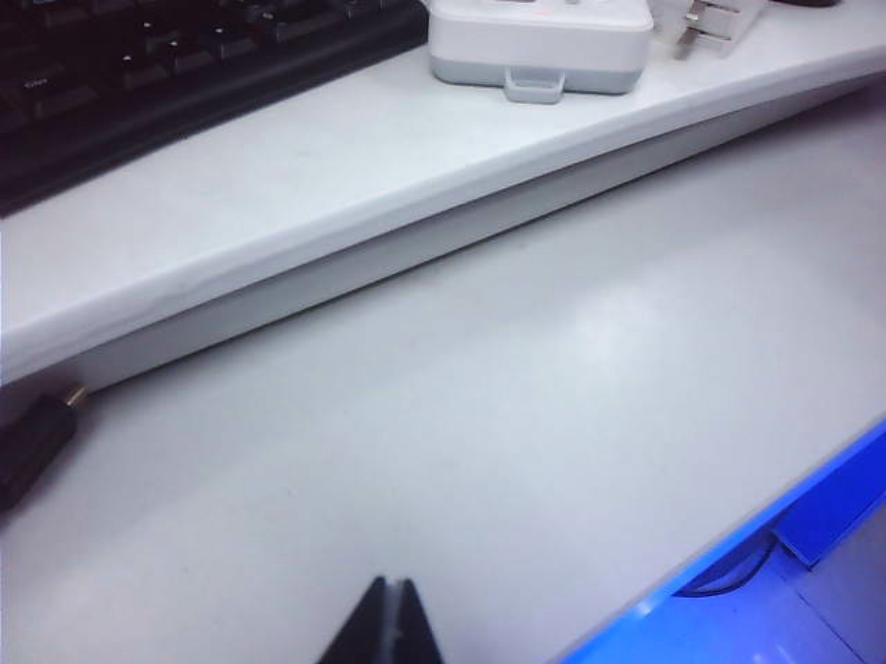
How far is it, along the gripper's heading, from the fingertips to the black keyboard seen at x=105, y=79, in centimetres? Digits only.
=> 17
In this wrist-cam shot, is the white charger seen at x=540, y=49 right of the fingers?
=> yes
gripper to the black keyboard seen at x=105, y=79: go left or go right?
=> left
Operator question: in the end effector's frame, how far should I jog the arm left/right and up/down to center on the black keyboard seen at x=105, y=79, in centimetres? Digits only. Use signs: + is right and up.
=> -11, 5
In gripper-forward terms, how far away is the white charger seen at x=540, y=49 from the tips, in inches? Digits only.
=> 8
